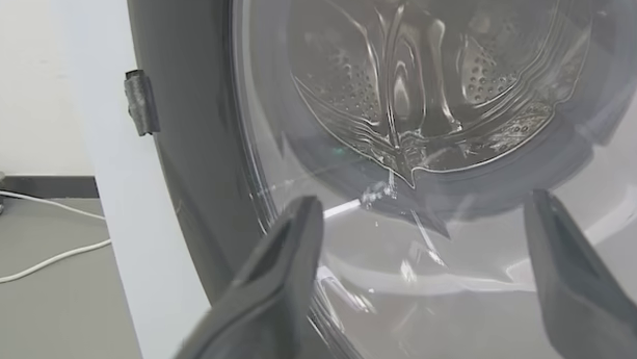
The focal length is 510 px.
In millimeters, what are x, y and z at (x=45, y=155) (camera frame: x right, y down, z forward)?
(-532, -48, 1160)

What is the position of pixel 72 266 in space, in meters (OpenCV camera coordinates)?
(-0.420, 0.152, 1.010)

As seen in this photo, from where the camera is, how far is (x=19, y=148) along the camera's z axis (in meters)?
1.16

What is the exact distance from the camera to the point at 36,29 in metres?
1.02

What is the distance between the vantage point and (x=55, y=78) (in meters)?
1.07

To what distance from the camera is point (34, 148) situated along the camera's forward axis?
3.787 ft

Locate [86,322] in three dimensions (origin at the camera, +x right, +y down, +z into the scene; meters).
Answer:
(-0.347, 0.219, 0.884)

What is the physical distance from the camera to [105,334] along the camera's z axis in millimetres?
860

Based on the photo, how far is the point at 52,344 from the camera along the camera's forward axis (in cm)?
84.9

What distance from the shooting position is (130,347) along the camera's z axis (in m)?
0.83

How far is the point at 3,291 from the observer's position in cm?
96.6

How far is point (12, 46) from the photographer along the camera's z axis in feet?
3.43
